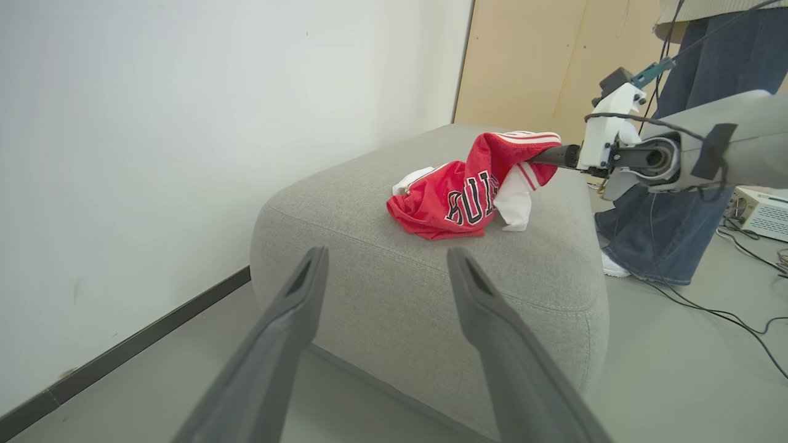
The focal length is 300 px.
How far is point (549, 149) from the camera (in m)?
0.38
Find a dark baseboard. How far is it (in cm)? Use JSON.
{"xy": [140, 339], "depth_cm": 58.1}
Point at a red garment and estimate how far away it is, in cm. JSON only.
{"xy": [444, 210], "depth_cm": 38.8}
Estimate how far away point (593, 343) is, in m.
0.33
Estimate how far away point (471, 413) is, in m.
0.38
